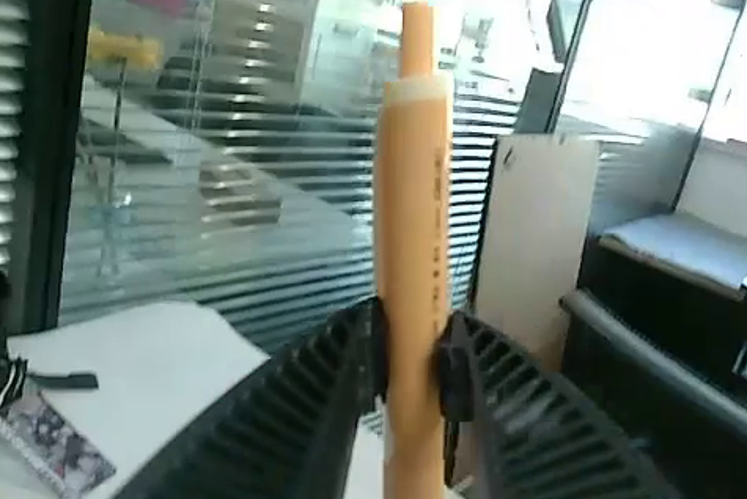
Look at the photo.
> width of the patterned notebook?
47 mm
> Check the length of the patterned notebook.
102 mm
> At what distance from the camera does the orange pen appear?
120 mm
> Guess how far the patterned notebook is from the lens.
589 mm
